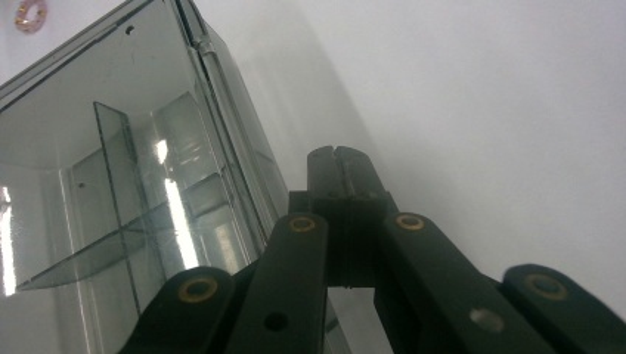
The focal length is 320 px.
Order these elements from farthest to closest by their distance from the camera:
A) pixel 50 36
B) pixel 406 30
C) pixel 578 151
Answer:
pixel 50 36
pixel 406 30
pixel 578 151

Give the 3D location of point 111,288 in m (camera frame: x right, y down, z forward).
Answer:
(-0.092, 0.051, 0.146)

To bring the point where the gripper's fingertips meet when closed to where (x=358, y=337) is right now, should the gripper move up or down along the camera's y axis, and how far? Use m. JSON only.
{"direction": "down", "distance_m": 0.046}

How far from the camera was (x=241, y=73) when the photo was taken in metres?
0.15

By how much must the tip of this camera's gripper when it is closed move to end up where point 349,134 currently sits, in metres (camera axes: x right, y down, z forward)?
(0.006, -0.023, 0.015)

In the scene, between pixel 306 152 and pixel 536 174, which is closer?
pixel 536 174

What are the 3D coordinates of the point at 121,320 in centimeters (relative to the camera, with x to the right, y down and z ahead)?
(-8.3, 6.3, 13.9)

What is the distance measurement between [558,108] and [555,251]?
4.7 centimetres

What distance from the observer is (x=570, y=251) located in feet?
0.32

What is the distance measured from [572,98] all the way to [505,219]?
0.05m

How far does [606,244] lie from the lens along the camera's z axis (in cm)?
9.5

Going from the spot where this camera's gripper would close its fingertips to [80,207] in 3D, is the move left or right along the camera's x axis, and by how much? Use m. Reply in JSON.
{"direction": "left", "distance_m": 0.130}

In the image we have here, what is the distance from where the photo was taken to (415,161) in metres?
0.12

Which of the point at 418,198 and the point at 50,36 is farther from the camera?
the point at 50,36

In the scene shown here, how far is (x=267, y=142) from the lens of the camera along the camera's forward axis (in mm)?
136

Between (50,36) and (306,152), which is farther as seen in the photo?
(50,36)

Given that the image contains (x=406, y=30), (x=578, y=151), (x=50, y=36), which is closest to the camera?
(x=578, y=151)

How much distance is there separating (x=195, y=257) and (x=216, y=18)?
11.7 cm

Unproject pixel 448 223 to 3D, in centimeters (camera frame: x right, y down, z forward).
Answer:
(4.6, 1.6, 10.9)

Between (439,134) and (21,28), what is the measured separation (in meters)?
0.27

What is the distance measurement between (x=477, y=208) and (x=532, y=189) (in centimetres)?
1.8

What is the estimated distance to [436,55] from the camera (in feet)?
0.40

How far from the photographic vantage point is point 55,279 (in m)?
0.15

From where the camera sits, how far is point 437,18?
0.12 meters

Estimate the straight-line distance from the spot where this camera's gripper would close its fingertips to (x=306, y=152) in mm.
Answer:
27

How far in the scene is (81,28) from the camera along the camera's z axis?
0.632 feet
